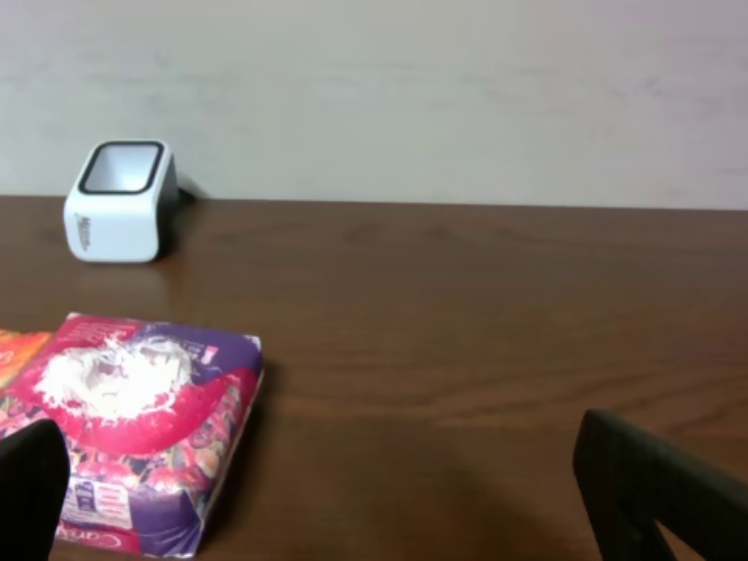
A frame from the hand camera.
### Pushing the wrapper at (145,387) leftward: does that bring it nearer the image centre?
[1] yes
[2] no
2

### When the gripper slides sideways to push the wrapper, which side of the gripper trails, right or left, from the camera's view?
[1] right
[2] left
1

